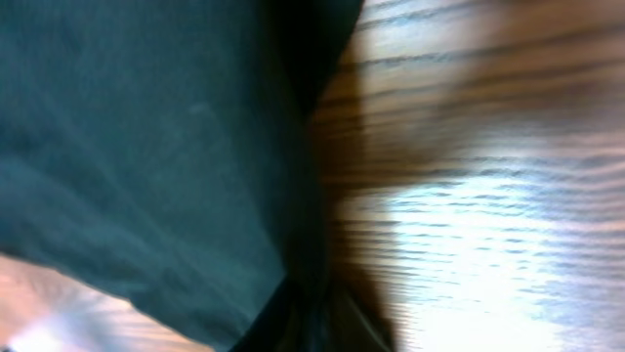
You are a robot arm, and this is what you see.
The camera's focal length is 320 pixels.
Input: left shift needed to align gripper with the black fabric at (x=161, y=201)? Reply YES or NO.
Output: YES.
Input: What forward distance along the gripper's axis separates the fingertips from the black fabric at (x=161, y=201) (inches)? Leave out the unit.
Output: 2.5
